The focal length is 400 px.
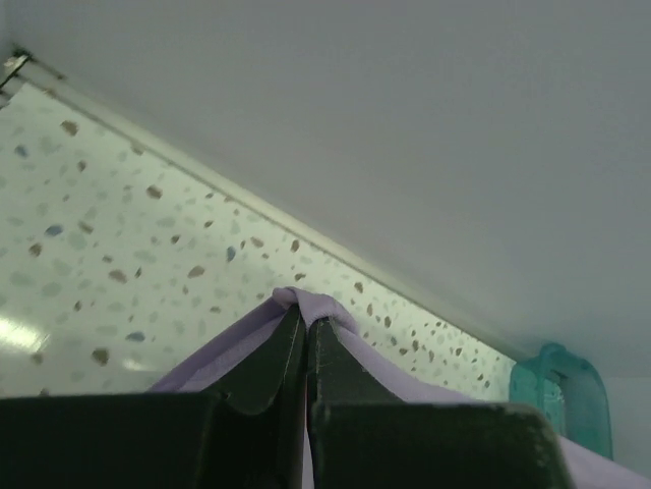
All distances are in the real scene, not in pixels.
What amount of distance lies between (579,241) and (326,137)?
345 mm

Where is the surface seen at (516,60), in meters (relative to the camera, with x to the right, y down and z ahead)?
(0.152, -0.154, 0.323)

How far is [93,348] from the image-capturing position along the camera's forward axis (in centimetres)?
42.0

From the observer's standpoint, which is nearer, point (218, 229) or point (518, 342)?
point (218, 229)

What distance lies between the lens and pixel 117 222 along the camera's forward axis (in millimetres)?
466

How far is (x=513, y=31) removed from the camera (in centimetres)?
30.4

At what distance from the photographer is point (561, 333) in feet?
2.421

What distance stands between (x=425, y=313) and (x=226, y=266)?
37.4cm

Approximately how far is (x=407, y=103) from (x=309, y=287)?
30.6 cm

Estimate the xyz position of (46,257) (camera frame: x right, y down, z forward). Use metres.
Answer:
(-0.304, 0.010, 0.417)

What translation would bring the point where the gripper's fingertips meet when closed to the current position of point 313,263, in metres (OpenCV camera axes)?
(-0.020, -0.001, 0.459)

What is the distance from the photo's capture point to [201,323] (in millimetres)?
491

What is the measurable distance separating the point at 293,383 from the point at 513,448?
0.175 ft

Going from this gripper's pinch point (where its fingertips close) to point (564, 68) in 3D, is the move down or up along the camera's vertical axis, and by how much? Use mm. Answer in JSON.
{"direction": "up", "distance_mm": 170}

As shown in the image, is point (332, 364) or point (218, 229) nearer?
point (332, 364)

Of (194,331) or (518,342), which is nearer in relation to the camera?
(194,331)

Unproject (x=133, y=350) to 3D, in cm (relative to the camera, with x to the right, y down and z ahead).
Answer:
(-22.2, 11.5, 44.1)

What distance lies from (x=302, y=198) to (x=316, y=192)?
3.1 centimetres

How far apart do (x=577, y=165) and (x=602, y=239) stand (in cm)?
14.2

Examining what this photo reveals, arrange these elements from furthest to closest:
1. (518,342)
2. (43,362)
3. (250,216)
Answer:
(518,342) > (250,216) > (43,362)

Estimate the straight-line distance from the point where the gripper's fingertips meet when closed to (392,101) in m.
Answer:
0.303

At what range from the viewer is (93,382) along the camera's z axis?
0.412 m

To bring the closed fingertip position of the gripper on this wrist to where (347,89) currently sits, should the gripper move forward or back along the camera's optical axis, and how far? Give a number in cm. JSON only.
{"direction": "forward", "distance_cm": 24.4}

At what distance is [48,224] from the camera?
1.398ft

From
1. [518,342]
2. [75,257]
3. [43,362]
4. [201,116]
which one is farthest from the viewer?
[518,342]

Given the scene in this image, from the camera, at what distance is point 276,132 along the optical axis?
0.473m

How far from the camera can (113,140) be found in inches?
19.21
